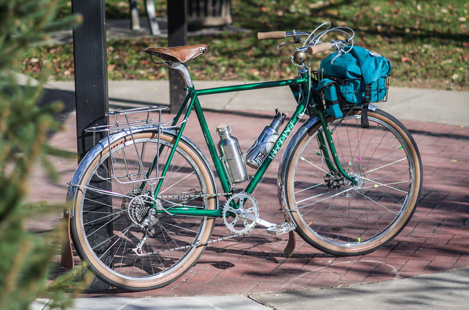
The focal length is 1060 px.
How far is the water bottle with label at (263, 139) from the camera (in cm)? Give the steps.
Edges: (283, 113), (248, 166)
True span ≈ 41.5 cm
Span in the image = √((283 - 248)² + (166 - 113)²) = 64 px
Distance from the camera = focal length · true span / span in the image = 1060 · 41.5 / 64 = 687.3 cm
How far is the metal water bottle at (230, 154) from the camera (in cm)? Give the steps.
Edges: (220, 124), (240, 182)
True span ≈ 39.1 cm
Span in the image = √((240 - 220)² + (182 - 124)²) = 61 px
Distance from the camera = focal length · true span / span in the image = 1060 · 39.1 / 61 = 679.4 cm
